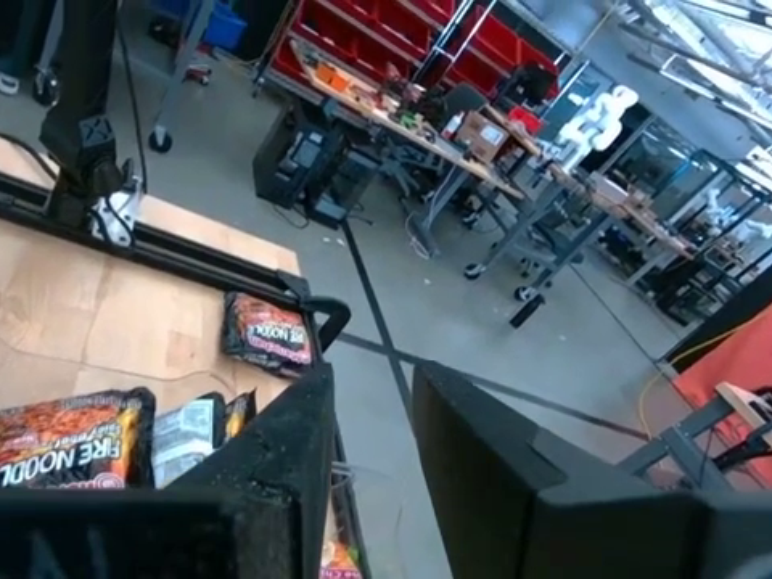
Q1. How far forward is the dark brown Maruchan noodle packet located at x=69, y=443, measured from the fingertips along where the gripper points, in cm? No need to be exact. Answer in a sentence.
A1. Depth-wise, along the approach, the dark brown Maruchan noodle packet located at x=69, y=443 lies in front of the fingers by 26 centimetres.

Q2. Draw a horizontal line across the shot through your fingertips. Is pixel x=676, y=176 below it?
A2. No.

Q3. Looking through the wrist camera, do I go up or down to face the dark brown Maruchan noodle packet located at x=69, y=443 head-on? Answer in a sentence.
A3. To aim directly at the dark brown Maruchan noodle packet located at x=69, y=443, the end effector must shift, in its own camera frame, down.

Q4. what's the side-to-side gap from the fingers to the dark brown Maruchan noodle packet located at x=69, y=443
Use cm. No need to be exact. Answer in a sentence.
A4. The lateral move that lines the hand up with the dark brown Maruchan noodle packet located at x=69, y=443 is 22 centimetres left.

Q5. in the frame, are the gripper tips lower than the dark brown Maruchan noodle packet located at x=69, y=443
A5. No.

